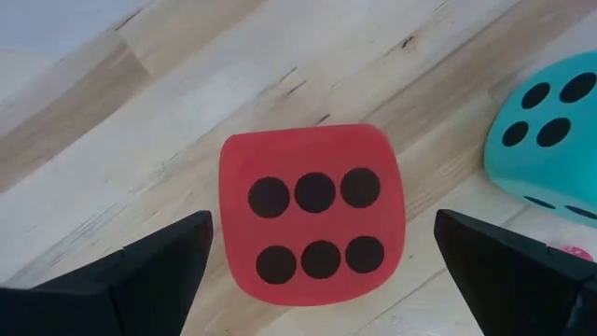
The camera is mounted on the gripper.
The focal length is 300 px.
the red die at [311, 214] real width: 7.6 centimetres
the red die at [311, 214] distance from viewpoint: 12.4 centimetres
